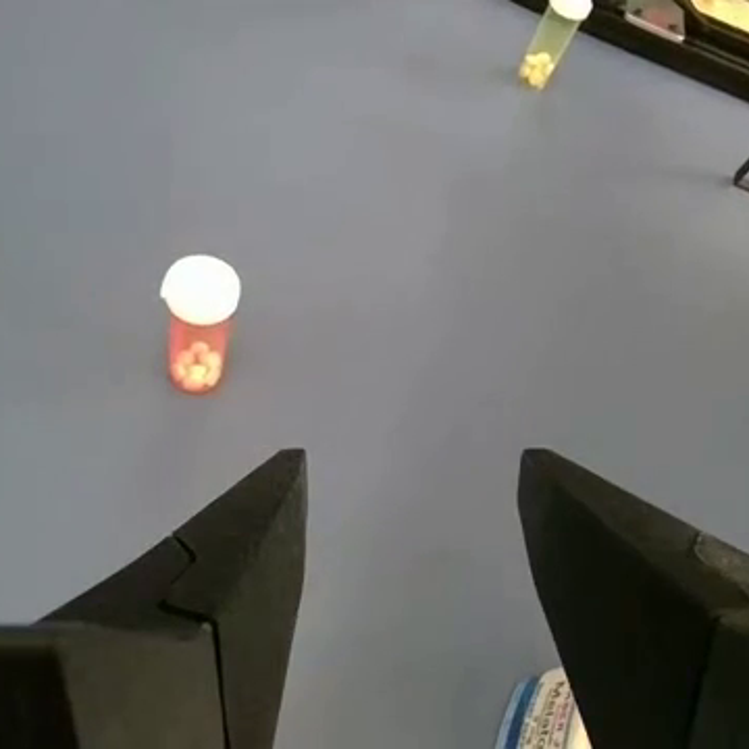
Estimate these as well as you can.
Prompt: In the left-right direction, how far is the white cap at (200, 281) from the fingers?
(A) left 70 millimeters
(B) right 70 millimeters
Response: A

Prompt: If the hand keeps moving straight where it points, how far until the fingertips are level with the white cap at (200, 281)?
(A) 82 millimeters
(B) 47 millimeters
(C) 27 millimeters
(D) 144 millimeters
Response: D

